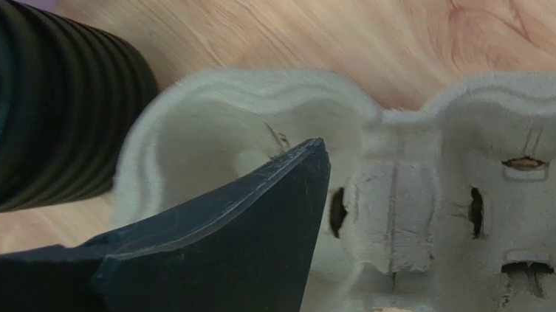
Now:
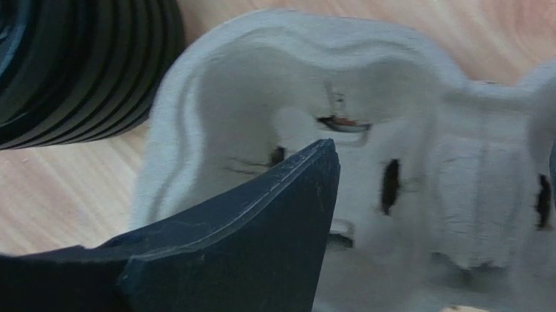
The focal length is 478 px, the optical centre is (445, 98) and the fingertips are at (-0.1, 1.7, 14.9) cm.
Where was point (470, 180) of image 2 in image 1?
[385, 196]
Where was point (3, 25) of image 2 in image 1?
out of view
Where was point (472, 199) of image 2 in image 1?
[387, 212]
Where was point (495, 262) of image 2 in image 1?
[415, 267]
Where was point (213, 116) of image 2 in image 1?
[170, 164]
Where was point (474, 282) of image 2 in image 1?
[398, 286]
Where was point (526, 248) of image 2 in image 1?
[459, 254]
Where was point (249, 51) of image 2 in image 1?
[198, 105]
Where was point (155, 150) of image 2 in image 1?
[121, 198]
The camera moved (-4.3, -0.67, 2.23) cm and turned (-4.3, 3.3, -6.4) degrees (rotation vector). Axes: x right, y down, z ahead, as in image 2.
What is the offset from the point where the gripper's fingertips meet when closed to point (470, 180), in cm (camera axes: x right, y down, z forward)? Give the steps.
Match in image 1: (385, 196)
Lens distortion: small
With the camera's turn undone = (385, 196) rotated by (4.3, -3.3, 6.4) degrees = (349, 151)
Shift in x = 349 − 470 = -121 px
Pixels from centre = 349 − 445 = -96 px
Depth = (focal length × move right − pixels from centre × move ahead) / shift = (478 × (-4.3) − (-96) × 2.23) / (-121) = (-2055.4 − (-214.08)) / (-121) = -1841.32 / (-121) = 15.2 cm
Right of the camera = (x − centre x) × depth / focal length = (470 − 445) × 15.2 / 478 = 0.8 cm
Down from the camera = (y − centre y) × depth / focal length = (180 − 98) × 15.2 / 478 = 2.6 cm
From the fingertips = (right, down, depth) − fingertips = (0.8, 2.6, 15.2) − (-0.1, 1.7, 14.9) = (0.9, 0.9, 0.3) cm
If I closed now, would that point be between the fingertips? yes
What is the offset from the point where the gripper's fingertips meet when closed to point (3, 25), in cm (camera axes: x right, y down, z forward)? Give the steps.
Match in image 1: out of view, so can't triangulate
Depth by eye ≈ 15.0 cm
Right of the camera = (x − centre x) × depth / focal length = (3 − 445) × 15.0 / 478 = -13.9 cm
Down from the camera = (y − centre y) × depth / focal length = (25 − 98) × 15.0 / 478 = -2.3 cm
From the fingertips = (right, down, depth) − fingertips = (-13.9, -2.3, 15.0) − (-0.1, 1.7, 14.9) = (-13.8, -4.0, 0.1) cm
If I closed now, would that point be between the fingertips? no
